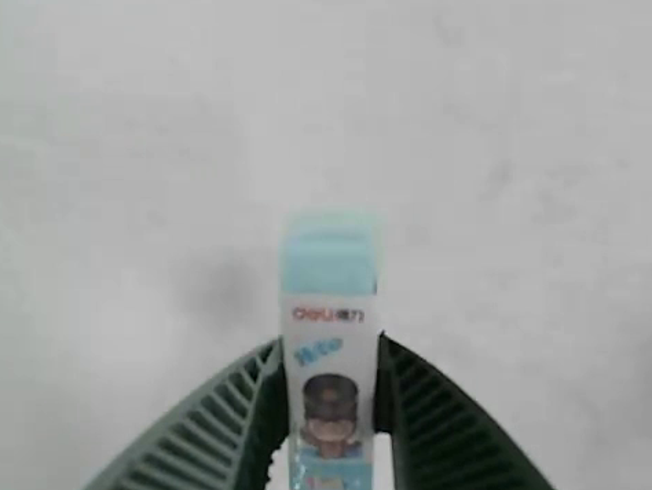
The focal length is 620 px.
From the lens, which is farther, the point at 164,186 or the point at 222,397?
the point at 164,186

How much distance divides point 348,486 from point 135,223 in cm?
8.6

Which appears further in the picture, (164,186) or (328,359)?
(164,186)

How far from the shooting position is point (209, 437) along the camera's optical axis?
101 mm

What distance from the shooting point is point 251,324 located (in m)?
0.17

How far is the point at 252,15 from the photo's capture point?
0.476 ft

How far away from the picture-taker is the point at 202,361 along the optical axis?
17.8 cm

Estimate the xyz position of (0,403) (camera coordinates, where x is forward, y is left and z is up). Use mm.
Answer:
(190, 98, -48)

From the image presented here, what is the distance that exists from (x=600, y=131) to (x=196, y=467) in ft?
0.39

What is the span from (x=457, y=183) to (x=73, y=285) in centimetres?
10.7

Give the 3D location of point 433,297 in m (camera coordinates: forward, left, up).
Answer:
(0.167, -0.029, -0.014)

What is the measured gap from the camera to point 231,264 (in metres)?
0.17

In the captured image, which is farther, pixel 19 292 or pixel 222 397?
pixel 19 292

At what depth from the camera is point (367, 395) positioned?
0.12 meters

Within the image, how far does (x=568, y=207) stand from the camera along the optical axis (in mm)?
156

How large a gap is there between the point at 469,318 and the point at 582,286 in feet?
0.10

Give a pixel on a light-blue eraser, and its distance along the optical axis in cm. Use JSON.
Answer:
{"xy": [328, 274], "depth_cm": 11.1}

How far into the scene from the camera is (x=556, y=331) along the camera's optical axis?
16.8cm
